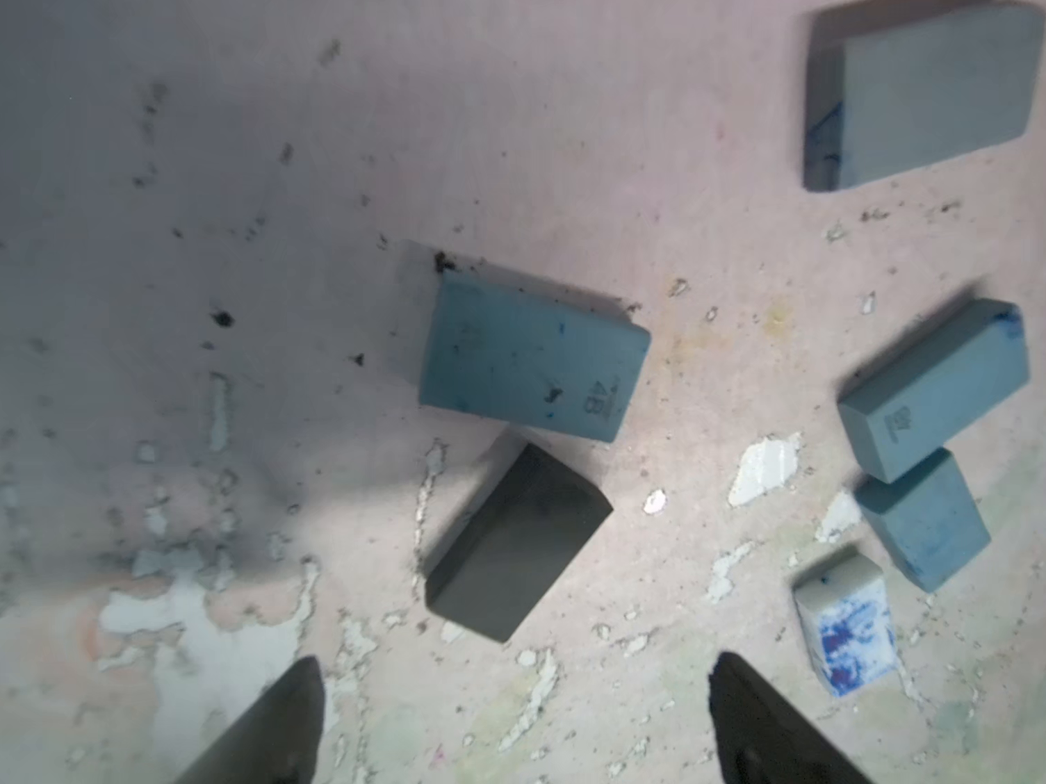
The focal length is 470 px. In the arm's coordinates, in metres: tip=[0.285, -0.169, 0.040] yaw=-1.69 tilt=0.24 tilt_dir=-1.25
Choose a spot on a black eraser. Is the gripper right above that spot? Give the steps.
Black eraser: pixel (514, 541)
Where the gripper would land: (501, 599)
Error right in the image ≈ 0.003 m
Error up in the image ≈ 0.014 m
Image right, in the arm's axes = (cos(yaw), sin(yaw)) = (cos(-1.69), sin(-1.69)) = (-0.119, -0.993)
Image up, in the arm's axes = (-sin(yaw), cos(yaw)) = (0.993, -0.119)
Move = error right * image right + error up * image up = 0.003 * (-0.119, -0.993) + 0.014 * (0.993, -0.119) = (0.014, -0.005) m
Target = tip + move = (0.285, -0.169) + (0.014, -0.005) = (0.299, -0.174) m
Length of the move = sqrt(0.014^2 + (-0.005)^2) = 0.015 m
Lined up (within 0.02 m)? 0.015 < 0.02, so yes
